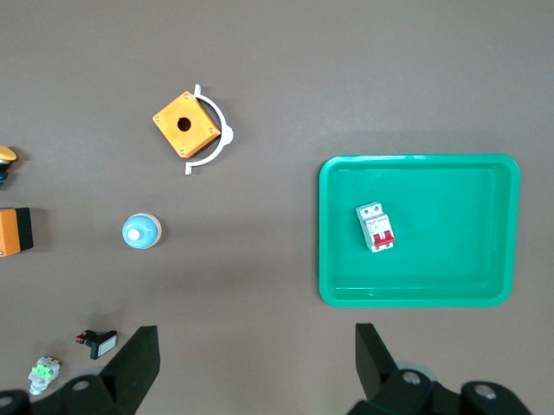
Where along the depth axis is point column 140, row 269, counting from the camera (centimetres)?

The depth is 61.7 centimeters.

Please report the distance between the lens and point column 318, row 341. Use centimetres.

I'd say 62.3 centimeters.

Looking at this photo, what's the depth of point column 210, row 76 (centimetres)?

57.0 centimeters or so.

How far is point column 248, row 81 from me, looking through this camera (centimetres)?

The camera is 56.9 centimeters from point column 248, row 81.

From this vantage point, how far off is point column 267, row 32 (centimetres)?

55.8 centimeters.

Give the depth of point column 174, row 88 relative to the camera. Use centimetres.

I'd estimate 57.4 centimeters.

